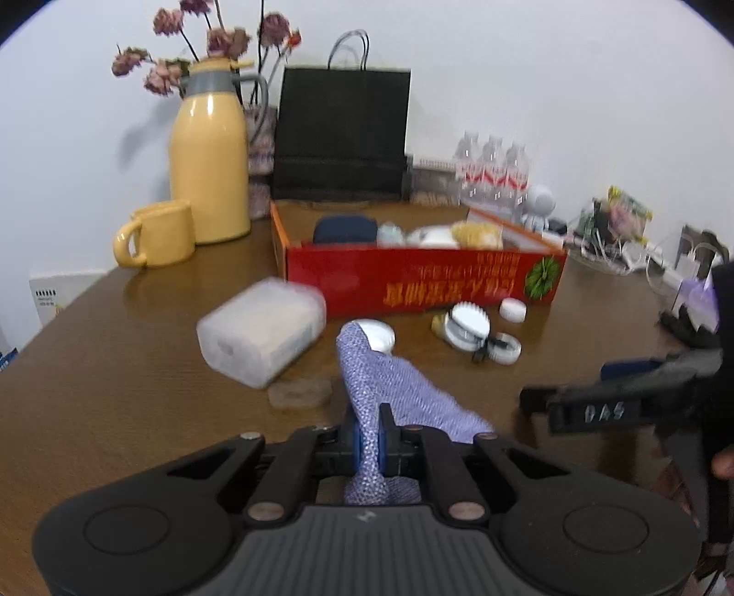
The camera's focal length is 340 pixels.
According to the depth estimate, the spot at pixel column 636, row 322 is 38 cm from the camera.
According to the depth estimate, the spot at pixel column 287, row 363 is 23 cm from the camera.
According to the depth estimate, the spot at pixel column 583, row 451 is 18 cm from the camera.
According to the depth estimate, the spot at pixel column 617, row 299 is 44 cm from the camera.
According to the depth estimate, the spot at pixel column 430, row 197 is 64 cm from the camera.
